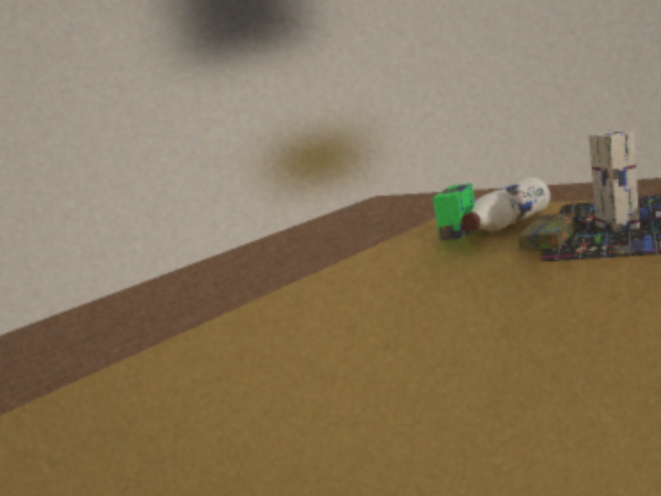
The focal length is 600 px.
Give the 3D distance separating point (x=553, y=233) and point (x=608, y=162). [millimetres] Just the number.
127
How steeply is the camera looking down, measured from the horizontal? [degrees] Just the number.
12
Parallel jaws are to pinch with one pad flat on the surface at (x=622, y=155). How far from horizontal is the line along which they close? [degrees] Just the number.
0
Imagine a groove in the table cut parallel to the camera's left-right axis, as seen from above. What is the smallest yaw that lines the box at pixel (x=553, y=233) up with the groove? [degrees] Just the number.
55
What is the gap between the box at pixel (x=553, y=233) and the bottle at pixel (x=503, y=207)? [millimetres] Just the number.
52
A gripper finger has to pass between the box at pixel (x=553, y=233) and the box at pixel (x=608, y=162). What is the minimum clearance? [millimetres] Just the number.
23
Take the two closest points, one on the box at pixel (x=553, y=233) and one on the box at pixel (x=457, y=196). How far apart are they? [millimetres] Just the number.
121
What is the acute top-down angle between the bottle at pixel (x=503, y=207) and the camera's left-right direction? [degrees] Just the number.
41
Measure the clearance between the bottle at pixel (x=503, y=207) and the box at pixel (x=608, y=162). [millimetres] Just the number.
126
